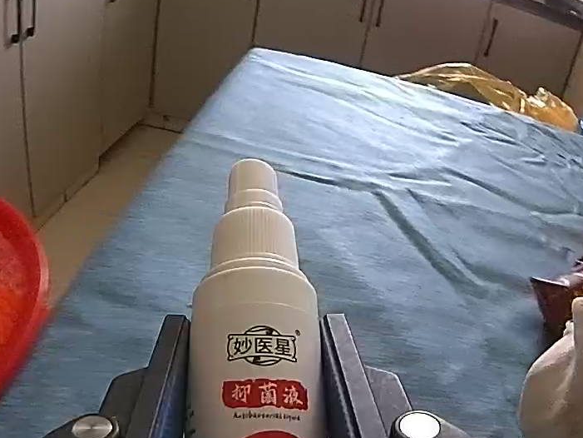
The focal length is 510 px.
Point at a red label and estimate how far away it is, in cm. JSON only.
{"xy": [266, 395], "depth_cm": 9.3}
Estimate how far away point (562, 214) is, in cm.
38.4
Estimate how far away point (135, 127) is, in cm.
188.8
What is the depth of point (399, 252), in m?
0.305
